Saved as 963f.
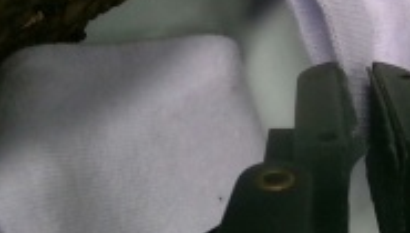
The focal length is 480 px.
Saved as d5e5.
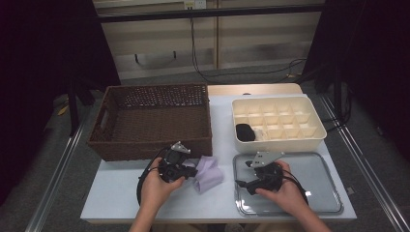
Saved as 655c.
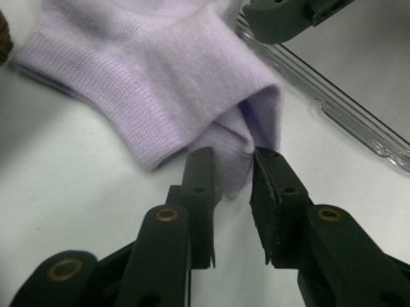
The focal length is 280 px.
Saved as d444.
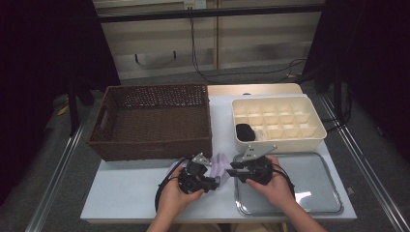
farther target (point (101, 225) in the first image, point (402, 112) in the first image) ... point (101, 225) in the first image
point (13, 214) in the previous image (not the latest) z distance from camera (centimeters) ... 9.3
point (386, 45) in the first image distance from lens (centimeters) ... 10.7
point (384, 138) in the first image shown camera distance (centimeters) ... 8.4
